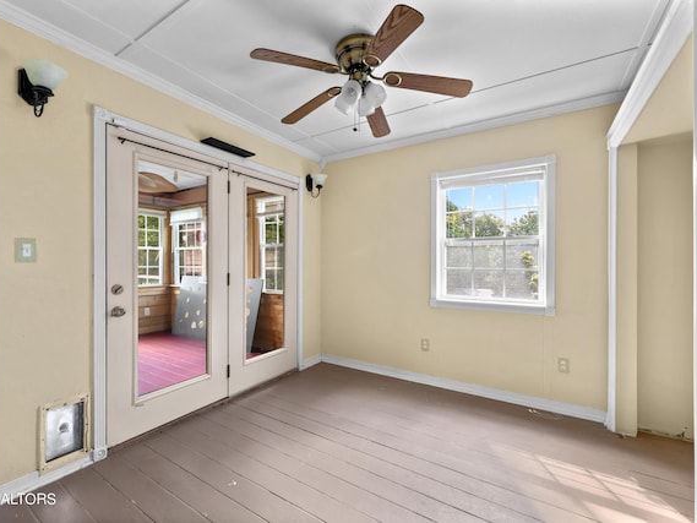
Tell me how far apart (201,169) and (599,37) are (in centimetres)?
281

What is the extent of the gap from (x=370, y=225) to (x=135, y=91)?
7.95ft

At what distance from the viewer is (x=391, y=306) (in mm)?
3720

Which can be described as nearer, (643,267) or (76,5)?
(76,5)

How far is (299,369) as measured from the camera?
12.7 ft

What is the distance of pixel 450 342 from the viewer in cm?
338

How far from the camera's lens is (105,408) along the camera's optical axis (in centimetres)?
215

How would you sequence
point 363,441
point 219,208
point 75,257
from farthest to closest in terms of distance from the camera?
point 219,208 > point 363,441 > point 75,257

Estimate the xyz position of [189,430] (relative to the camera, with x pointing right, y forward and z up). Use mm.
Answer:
(-1185, 2487, -1253)

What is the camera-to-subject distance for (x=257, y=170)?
3293 millimetres

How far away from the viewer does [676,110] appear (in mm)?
2032

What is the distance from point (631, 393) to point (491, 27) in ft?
8.84

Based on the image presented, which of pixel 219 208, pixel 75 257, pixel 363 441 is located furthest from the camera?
pixel 219 208

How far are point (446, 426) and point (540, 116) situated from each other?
8.76ft

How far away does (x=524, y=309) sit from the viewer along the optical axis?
119 inches

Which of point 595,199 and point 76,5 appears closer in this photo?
point 76,5

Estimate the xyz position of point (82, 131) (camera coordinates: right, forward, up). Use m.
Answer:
(-1.63, 2.04, 0.80)

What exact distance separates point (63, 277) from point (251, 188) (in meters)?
1.71

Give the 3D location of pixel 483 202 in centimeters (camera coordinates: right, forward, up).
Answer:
(128, 330, 56)

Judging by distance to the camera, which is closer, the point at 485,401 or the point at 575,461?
the point at 575,461

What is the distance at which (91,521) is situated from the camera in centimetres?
163

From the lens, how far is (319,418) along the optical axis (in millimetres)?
2744

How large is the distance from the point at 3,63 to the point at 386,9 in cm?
201
